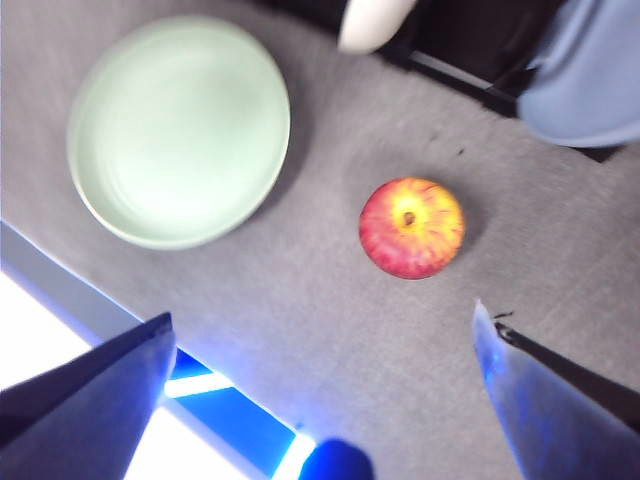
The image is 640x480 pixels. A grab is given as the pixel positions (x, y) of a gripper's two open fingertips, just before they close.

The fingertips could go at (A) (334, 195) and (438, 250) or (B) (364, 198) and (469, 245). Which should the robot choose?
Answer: B

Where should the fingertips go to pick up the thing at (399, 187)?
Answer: [[347, 232], [475, 230]]

